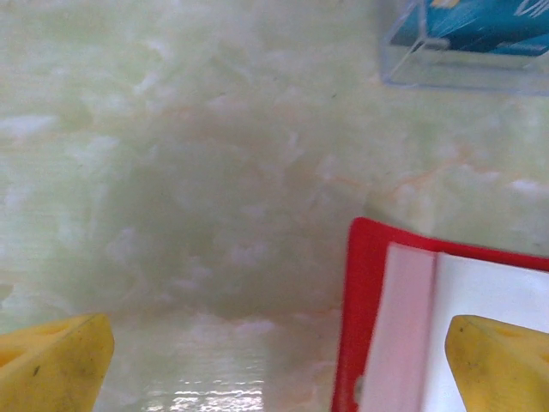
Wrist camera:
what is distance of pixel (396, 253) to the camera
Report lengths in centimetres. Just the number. 15.6
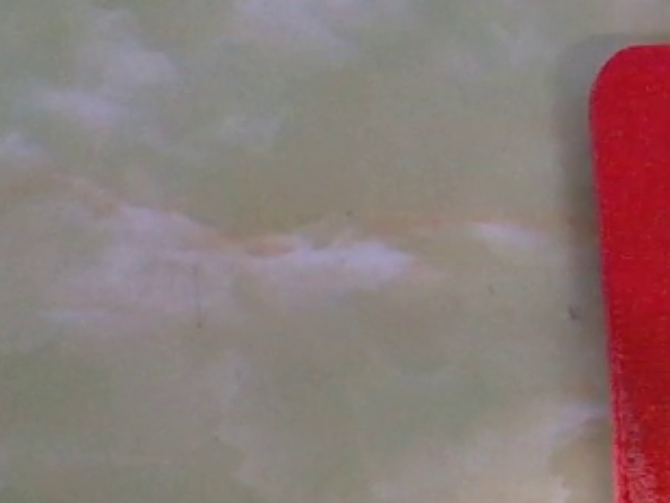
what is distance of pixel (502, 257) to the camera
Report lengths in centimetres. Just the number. 10.0
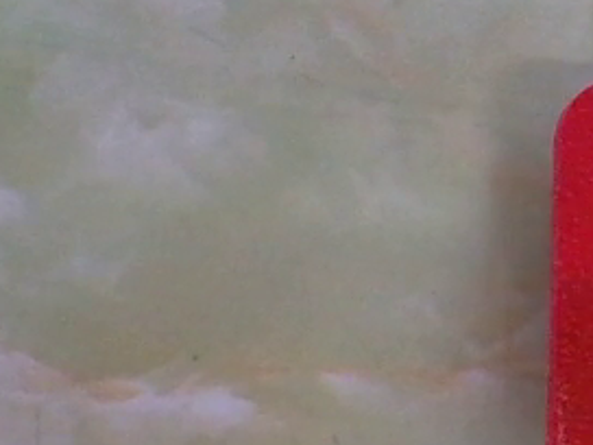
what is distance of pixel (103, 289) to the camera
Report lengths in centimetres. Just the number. 9.8
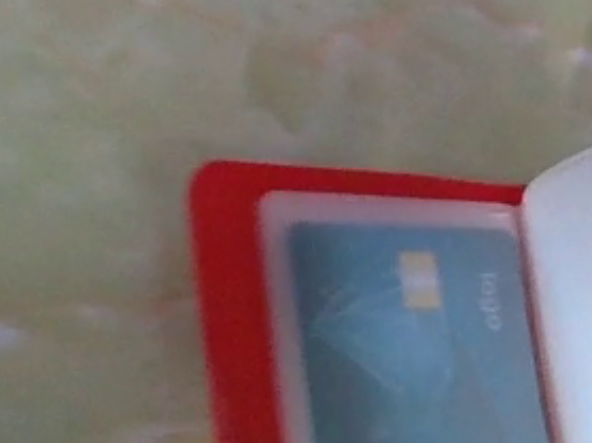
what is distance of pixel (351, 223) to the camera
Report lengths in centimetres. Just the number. 15.4
